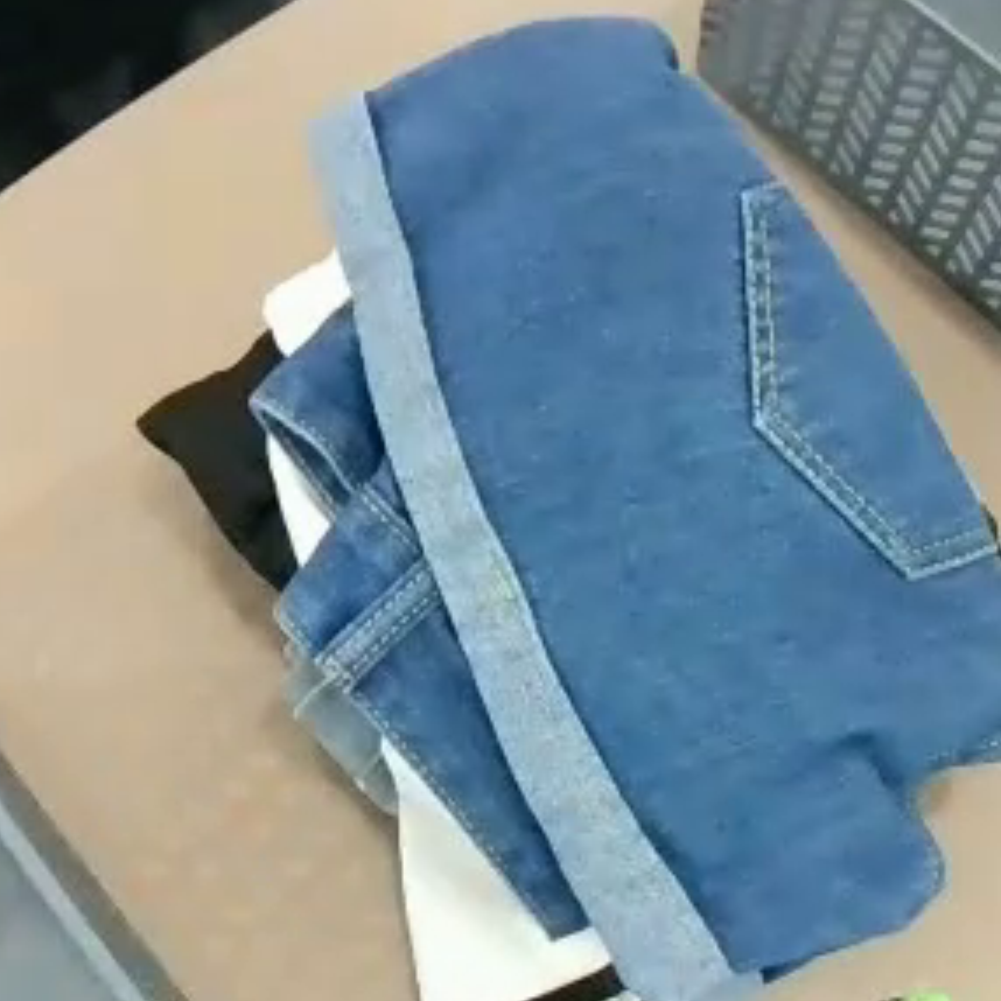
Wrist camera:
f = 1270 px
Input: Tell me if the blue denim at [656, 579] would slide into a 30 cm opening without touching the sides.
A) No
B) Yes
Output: B)
